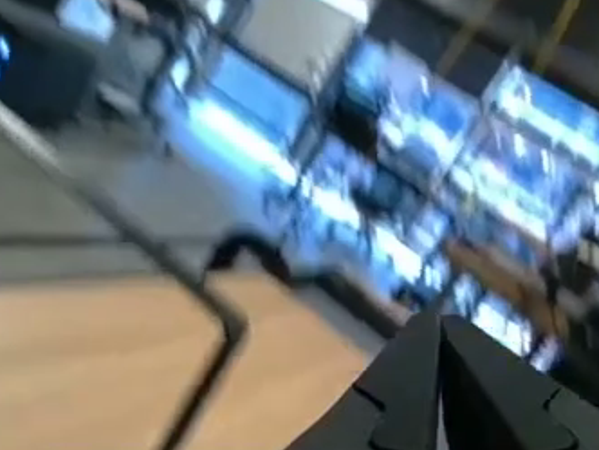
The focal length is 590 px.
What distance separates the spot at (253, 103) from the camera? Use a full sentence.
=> The spot at (253, 103) lies at roughly 446.7 cm from the camera.
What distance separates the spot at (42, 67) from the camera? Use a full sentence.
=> The spot at (42, 67) lies at roughly 346.3 cm from the camera.
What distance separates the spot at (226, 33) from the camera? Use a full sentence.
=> The spot at (226, 33) lies at roughly 440.5 cm from the camera.
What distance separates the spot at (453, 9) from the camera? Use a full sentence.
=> The spot at (453, 9) lies at roughly 391.7 cm from the camera.
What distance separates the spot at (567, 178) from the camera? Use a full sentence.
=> The spot at (567, 178) lies at roughly 369.1 cm from the camera.
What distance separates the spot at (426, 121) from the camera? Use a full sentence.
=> The spot at (426, 121) lies at roughly 407.1 cm from the camera.
